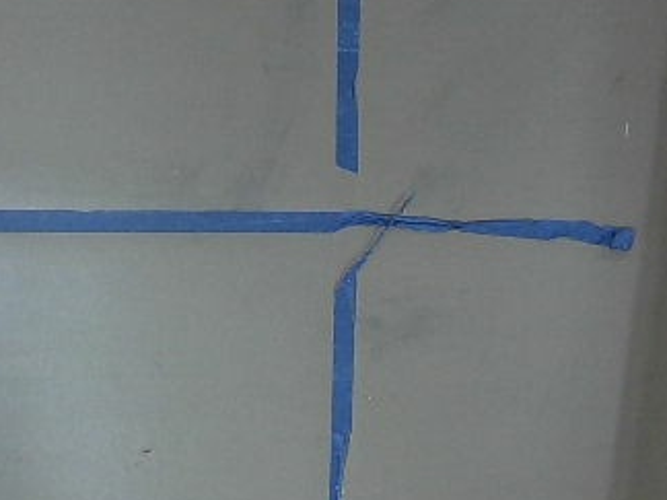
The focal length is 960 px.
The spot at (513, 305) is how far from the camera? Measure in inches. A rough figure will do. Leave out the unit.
18

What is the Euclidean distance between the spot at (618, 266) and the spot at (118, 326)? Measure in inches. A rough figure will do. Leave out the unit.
9

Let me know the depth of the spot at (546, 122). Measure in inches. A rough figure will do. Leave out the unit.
17

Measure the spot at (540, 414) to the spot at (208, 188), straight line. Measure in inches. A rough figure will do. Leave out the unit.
7

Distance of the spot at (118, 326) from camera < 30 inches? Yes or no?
Yes

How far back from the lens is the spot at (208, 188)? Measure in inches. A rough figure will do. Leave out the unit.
17

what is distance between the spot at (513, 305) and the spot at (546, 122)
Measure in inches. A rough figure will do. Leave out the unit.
3

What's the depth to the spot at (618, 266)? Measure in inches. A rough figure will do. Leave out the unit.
18

